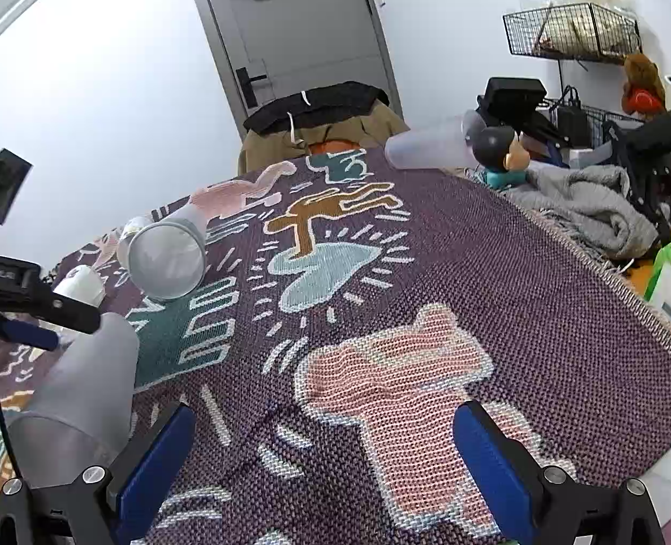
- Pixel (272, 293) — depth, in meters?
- Around 0.289 meters.
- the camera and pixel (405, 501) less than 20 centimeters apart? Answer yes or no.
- Yes.
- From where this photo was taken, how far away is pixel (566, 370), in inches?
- Around 6.0 inches.
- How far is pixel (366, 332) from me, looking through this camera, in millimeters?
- Around 209 millimeters.
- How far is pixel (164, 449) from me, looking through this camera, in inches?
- Around 3.0 inches.
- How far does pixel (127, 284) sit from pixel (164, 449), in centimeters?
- Around 41.3 centimeters.
